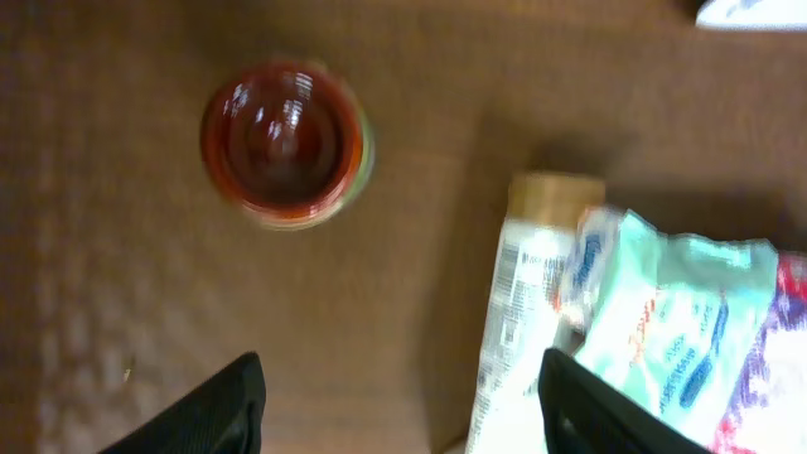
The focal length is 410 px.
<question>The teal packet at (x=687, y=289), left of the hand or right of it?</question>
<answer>right</answer>
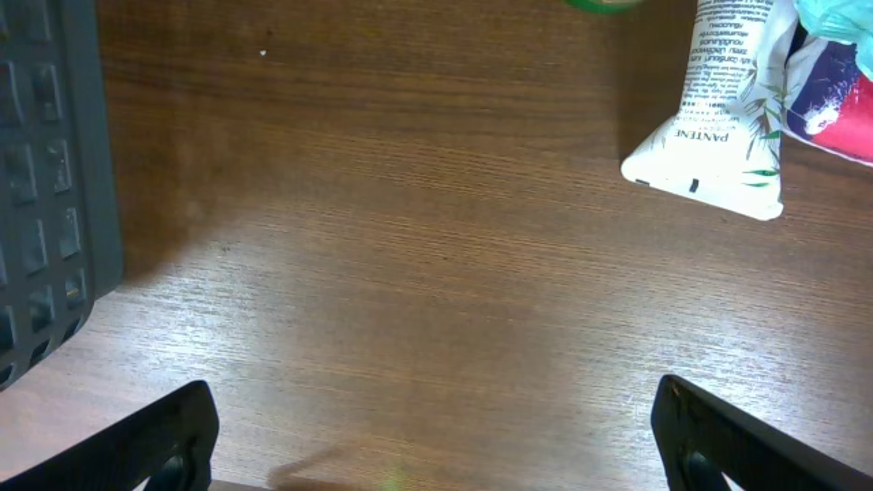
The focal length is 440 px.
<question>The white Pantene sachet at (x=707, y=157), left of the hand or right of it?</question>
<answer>right</answer>
